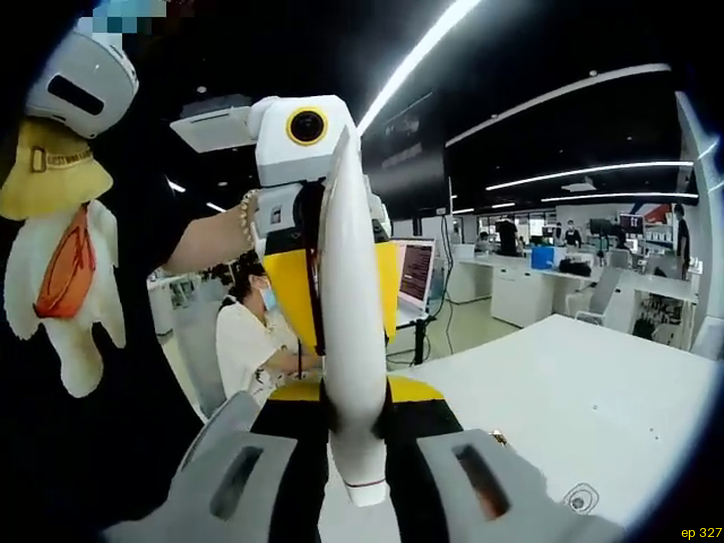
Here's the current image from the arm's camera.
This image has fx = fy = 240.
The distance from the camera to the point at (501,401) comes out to 16.8 inches.
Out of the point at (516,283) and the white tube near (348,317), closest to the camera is the white tube near (348,317).
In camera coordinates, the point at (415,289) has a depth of 29.9 inches.
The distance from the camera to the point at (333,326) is 3.2 inches.
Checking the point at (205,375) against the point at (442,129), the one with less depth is the point at (442,129).
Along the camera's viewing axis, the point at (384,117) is 104.1 inches out.
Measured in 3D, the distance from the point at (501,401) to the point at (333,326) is 22.3 inches.
